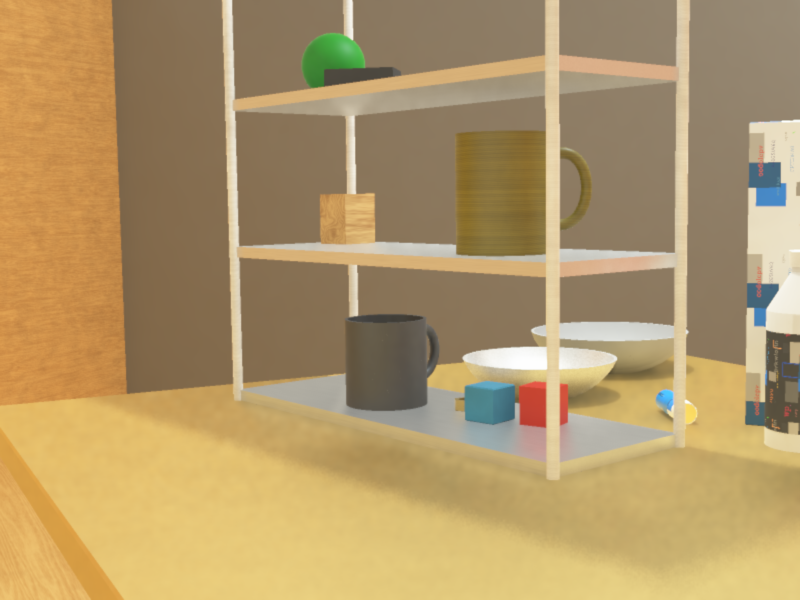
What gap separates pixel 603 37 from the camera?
13.552ft

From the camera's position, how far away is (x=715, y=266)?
401.4cm

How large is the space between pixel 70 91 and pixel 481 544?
4.704 meters

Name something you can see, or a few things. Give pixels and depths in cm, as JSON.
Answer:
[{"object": "battery", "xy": [668, 405], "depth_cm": 106.3}, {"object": "mug", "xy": [388, 361], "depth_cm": 106.4}]

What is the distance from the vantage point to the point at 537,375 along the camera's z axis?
112.3 centimetres

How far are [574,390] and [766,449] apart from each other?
0.824 ft

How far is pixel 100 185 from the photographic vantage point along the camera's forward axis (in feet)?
17.029

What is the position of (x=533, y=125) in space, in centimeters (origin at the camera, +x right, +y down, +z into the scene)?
(51.6, -67.5, 429.1)

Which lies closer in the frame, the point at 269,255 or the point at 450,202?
the point at 269,255

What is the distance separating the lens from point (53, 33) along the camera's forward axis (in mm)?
4902

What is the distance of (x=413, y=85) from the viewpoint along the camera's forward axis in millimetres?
944

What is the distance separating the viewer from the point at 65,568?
318.3 centimetres

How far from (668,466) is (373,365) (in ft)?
1.014

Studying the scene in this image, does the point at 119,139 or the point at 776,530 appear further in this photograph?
the point at 119,139

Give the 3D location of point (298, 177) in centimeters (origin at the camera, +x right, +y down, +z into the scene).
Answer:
(-44.1, -53.2, 481.8)

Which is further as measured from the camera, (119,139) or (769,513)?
(119,139)

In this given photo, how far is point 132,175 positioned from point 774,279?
4.573m

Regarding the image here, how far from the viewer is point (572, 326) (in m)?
1.456
